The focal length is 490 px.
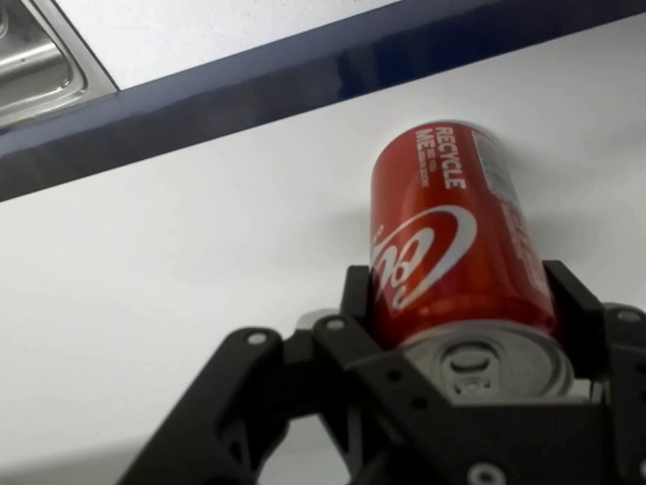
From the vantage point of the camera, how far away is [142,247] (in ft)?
0.801

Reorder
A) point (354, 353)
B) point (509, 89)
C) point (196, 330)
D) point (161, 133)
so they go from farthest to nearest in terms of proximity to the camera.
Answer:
point (196, 330) → point (161, 133) → point (509, 89) → point (354, 353)

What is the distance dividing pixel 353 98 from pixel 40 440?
0.366 meters

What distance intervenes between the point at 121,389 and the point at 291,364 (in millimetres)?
266

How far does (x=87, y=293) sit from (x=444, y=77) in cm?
20.7

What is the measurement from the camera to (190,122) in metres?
0.214

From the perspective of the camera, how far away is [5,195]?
22.6cm

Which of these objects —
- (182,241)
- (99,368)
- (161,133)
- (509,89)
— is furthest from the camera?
(99,368)

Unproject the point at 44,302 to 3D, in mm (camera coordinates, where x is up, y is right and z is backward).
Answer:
(-32, -145, -272)

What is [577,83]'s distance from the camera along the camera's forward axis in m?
0.186

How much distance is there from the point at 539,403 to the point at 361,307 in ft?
0.174

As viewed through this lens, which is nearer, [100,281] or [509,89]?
[509,89]

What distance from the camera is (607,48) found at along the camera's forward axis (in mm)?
176

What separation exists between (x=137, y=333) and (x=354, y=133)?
0.180m

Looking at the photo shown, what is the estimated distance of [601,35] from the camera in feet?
0.567

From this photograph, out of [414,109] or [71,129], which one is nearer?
[414,109]

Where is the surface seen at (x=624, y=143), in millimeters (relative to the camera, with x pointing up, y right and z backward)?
(44, 132, -206)

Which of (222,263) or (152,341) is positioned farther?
(152,341)

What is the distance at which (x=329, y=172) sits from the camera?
0.700 feet

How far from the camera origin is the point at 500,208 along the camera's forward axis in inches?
5.78

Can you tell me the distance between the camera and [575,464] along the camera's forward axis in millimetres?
78

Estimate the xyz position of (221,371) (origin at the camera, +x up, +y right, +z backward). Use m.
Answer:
(-0.027, -0.021, -0.107)

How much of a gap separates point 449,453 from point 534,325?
0.059 metres
